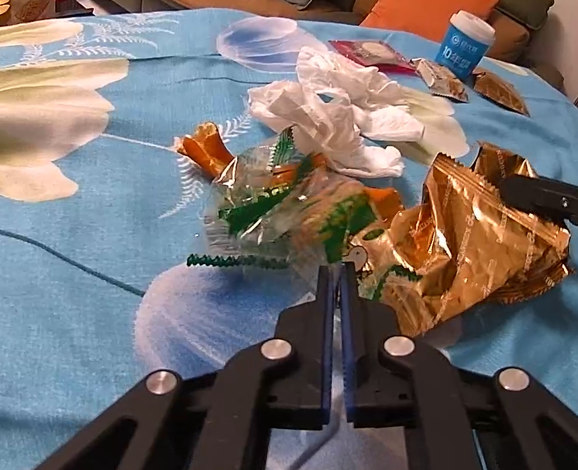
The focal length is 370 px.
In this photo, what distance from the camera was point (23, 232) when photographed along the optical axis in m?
0.143

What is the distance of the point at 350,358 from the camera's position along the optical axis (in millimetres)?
82

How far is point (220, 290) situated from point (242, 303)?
1.1 cm

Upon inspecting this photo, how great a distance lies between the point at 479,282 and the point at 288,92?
134 mm

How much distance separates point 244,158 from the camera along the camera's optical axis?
16.2 cm

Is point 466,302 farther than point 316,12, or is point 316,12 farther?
point 316,12

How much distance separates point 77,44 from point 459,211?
0.305 metres

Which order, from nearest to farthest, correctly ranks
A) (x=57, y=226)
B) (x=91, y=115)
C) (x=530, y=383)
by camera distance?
(x=530, y=383), (x=57, y=226), (x=91, y=115)

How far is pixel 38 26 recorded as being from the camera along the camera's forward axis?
24.0 cm

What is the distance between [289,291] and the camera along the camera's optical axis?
166 mm

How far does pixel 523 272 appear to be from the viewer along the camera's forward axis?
0.156 meters

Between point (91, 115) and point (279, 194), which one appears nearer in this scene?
point (279, 194)

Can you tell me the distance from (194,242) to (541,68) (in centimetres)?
157.9

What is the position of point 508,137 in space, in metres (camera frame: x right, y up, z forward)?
(0.225, 0.095, 0.322)

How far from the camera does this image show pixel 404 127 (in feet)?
0.831

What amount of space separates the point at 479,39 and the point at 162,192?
1.227 ft

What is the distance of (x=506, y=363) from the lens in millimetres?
162

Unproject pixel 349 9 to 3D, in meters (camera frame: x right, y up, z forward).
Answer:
(0.240, 0.952, 1.347)

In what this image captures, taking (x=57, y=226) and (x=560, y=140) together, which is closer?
(x=57, y=226)

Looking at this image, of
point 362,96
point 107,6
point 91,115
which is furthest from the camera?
point 107,6

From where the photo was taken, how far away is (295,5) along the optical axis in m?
1.259

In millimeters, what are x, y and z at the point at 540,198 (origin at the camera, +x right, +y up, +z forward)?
(128, 15, 157)

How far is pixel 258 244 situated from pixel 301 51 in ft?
0.664
